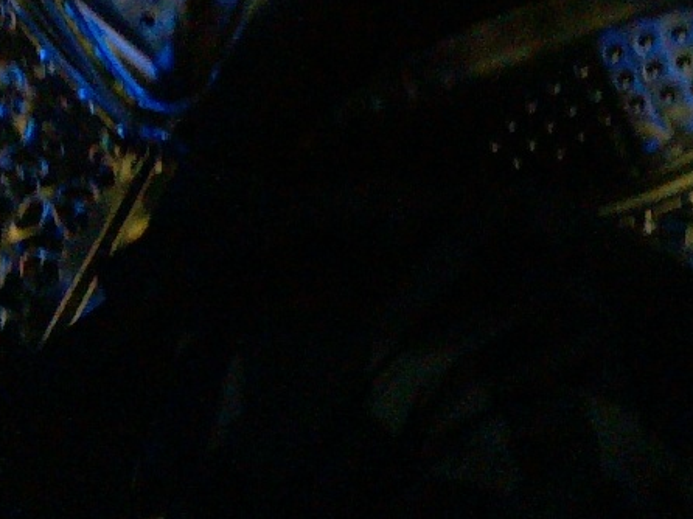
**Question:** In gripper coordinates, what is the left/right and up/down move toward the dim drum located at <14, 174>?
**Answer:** 6.7 inches left; 2.9 inches down

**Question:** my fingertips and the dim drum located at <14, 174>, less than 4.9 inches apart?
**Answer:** no

